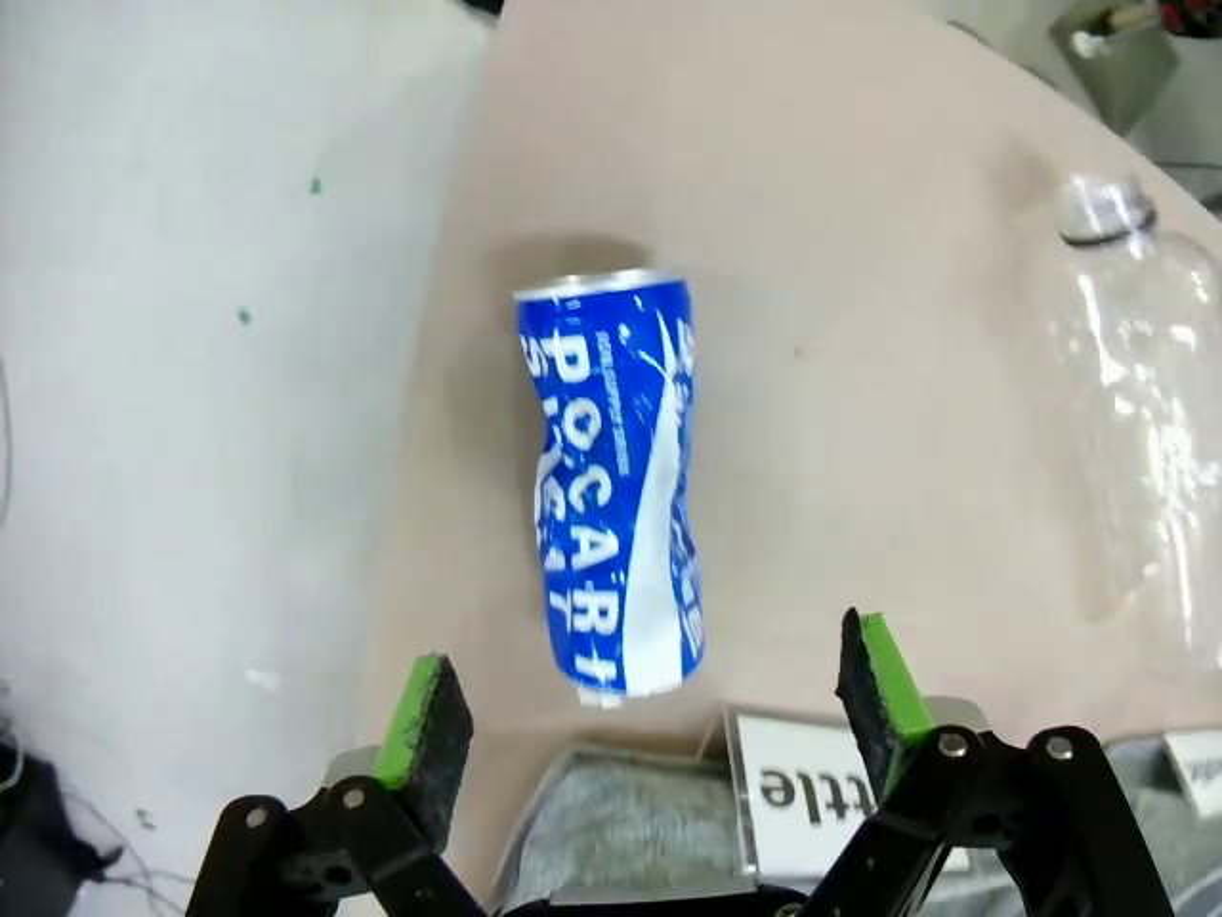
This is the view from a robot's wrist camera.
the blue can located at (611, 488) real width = 1.8 in
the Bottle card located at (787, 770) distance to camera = 10.5 in
